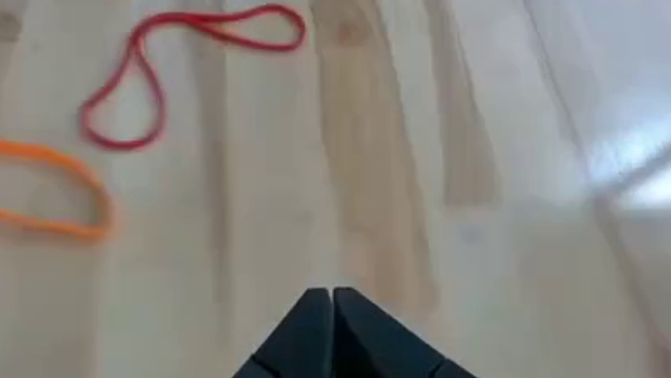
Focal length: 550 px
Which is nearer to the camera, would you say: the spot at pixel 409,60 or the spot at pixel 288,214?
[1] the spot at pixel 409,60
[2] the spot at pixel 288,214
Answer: [2] the spot at pixel 288,214
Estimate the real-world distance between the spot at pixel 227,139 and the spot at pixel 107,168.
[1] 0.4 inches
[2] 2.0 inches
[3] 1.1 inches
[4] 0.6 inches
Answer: [2] 2.0 inches
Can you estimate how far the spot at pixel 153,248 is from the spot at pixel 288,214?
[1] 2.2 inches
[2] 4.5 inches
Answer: [1] 2.2 inches
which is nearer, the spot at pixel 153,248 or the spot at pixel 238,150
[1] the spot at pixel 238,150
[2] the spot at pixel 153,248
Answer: [2] the spot at pixel 153,248
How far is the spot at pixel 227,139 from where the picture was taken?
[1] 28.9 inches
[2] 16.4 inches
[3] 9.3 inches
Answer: [3] 9.3 inches
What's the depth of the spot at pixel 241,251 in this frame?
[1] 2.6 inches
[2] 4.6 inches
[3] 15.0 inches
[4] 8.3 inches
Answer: [4] 8.3 inches
